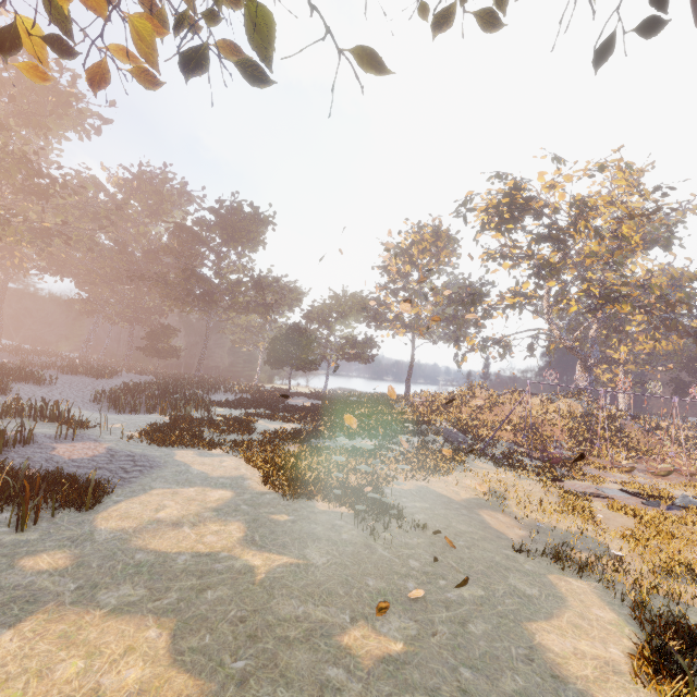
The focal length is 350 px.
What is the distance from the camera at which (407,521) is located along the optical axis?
36.1 feet

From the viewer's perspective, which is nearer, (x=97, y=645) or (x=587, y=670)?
(x=97, y=645)

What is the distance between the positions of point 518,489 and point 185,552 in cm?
1442

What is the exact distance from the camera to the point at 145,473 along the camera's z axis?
40.3 ft

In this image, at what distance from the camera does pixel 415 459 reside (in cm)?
1783

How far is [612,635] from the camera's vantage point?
6.84 meters

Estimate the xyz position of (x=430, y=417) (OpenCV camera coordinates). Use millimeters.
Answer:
(7992, 6722, 33875)

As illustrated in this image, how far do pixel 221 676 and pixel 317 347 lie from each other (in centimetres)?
5659

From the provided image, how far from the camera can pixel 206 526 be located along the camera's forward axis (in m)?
9.05

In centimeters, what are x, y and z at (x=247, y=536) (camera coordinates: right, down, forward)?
(-255, 475, 880)

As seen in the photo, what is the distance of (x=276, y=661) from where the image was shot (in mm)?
5273

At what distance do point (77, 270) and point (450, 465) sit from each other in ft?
222

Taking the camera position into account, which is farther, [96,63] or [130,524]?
[130,524]

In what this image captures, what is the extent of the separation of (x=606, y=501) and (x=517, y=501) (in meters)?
7.69

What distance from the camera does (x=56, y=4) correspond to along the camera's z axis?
5355 millimetres

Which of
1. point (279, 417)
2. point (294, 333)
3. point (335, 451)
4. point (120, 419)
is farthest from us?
point (294, 333)

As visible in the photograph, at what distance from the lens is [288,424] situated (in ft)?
81.8

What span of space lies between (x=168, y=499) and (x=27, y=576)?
3998 mm

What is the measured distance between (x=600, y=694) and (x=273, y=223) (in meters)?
53.1

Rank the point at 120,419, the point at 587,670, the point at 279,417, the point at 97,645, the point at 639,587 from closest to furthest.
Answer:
the point at 97,645, the point at 587,670, the point at 639,587, the point at 120,419, the point at 279,417

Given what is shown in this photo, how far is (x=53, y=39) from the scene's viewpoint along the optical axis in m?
5.61

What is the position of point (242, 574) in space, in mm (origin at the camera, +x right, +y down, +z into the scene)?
(-2209, 4701, 7250)

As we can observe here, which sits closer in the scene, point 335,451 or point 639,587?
point 639,587
